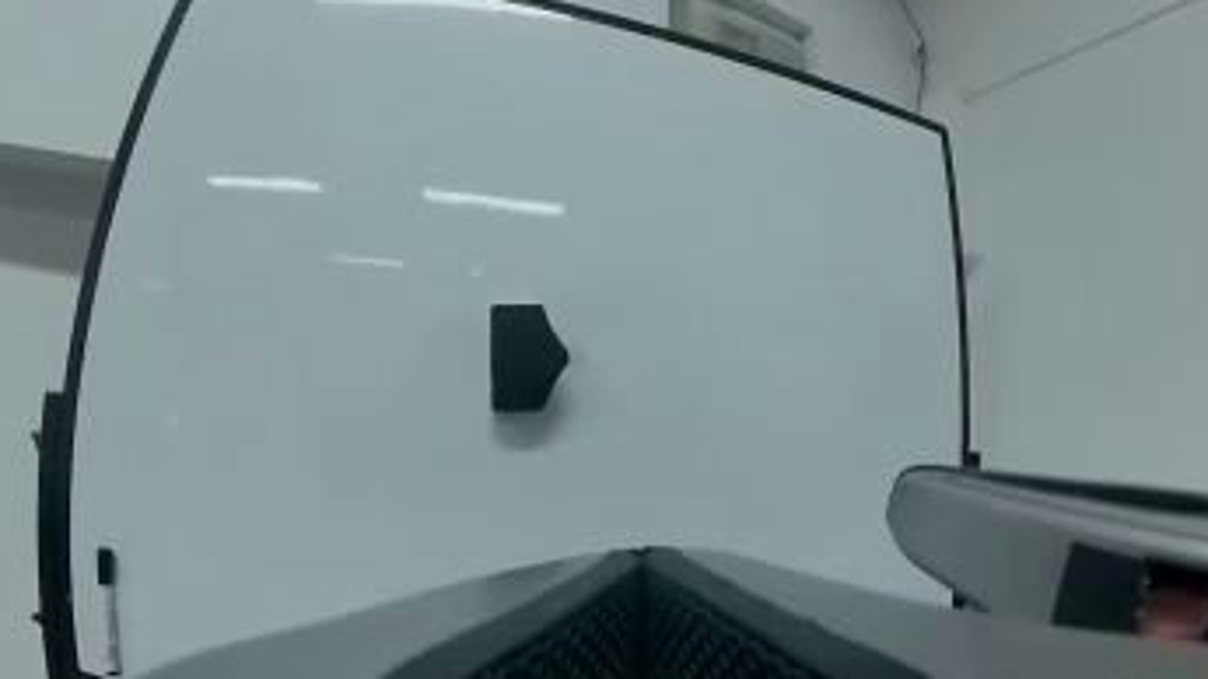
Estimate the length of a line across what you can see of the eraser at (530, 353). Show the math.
Actual size ~ 10.7 cm
Edges: (530, 306), (530, 411)
Size in pixels = 411 - 306 = 105 px
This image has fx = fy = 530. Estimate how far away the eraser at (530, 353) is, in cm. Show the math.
Depth = focal length * actual size / size in pixels = 530 * 10.7 / 105 = 54.0 cm
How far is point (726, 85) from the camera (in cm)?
72.9
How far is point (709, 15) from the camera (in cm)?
122.6
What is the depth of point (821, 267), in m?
0.72
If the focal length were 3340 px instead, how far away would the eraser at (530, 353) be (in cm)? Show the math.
Depth = focal length * actual size / size in pixels = 3340 * 10.7 / 105 = 340.4 cm
